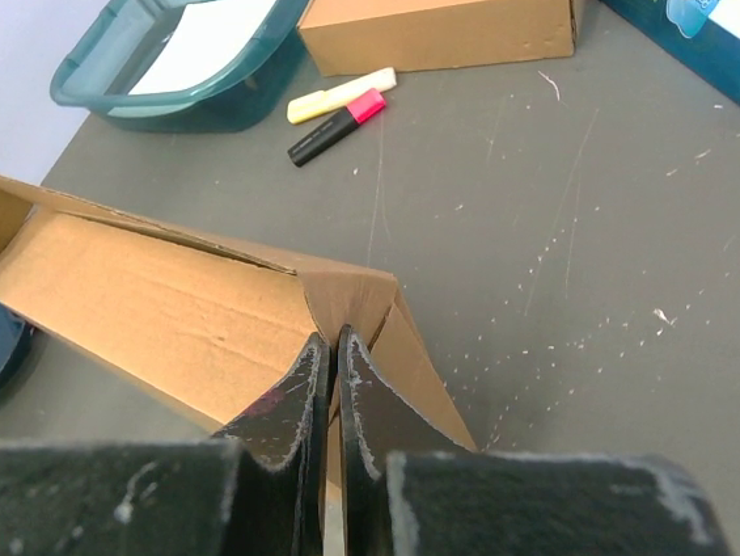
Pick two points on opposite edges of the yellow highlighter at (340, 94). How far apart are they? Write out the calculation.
Real span ≈ 11.6 cm
Endpoints: (287, 114), (394, 75)
Span in the image = √((394 - 287)² + (114 - 75)²) = 114 px
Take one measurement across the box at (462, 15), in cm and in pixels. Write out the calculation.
Real span ≈ 26.3 cm
Endpoints: (304, 15), (582, 15)
Span in the image = 582 - 304 = 278 px
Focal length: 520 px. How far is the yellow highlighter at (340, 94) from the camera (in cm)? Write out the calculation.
Distance = focal length · real span / span in the image = 520 · 11.6 / 114 = 52.9 cm
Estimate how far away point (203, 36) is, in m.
0.656
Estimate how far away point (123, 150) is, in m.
0.672
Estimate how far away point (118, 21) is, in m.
0.728
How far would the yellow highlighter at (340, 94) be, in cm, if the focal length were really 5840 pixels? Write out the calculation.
Distance = focal length · real span / span in the image = 5840 · 11.6 / 114 = 594.2 cm
